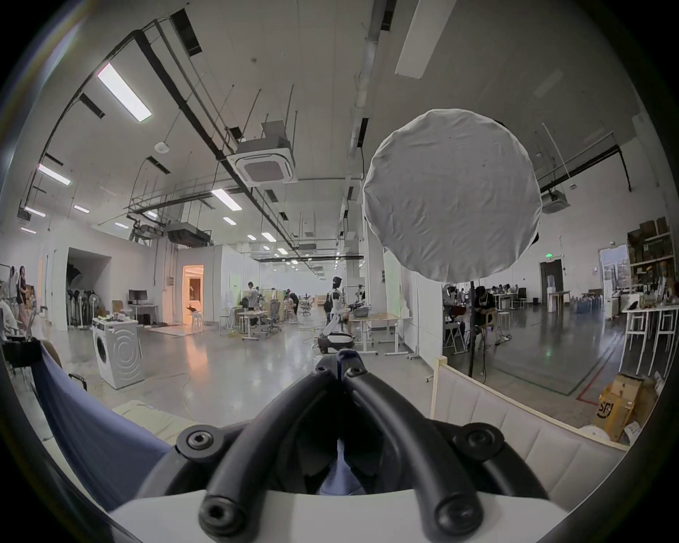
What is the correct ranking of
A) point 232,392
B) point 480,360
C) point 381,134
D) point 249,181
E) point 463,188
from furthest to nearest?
1. point 381,134
2. point 249,181
3. point 480,360
4. point 232,392
5. point 463,188

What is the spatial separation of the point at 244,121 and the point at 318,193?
3943 mm

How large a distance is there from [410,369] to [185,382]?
337.8 cm

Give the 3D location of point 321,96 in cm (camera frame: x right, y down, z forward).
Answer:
(-40.0, -379.0, 325.1)

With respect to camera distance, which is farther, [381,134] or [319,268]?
[319,268]

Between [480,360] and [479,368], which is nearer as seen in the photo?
[479,368]

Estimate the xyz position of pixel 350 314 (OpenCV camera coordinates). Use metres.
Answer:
(0.233, 0.894, 4.089)

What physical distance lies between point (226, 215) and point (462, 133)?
333.12 inches

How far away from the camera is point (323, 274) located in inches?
299.36

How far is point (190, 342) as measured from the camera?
3988mm

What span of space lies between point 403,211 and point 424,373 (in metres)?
2.555

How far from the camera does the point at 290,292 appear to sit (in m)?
7.107

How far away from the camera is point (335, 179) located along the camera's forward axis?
6.427 metres

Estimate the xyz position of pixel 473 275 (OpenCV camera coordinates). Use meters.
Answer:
(0.679, 0.018, 0.879)

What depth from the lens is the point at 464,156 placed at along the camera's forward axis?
59.1cm

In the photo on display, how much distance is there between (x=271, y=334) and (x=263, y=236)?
4.009m

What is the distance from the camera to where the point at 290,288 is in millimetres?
7340

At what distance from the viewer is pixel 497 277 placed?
691.1 centimetres

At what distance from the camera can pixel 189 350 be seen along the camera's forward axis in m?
3.366

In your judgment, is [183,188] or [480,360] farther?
[183,188]

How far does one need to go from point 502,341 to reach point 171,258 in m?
10.450

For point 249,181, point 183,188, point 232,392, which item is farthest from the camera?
point 183,188

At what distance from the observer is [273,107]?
134.00 inches
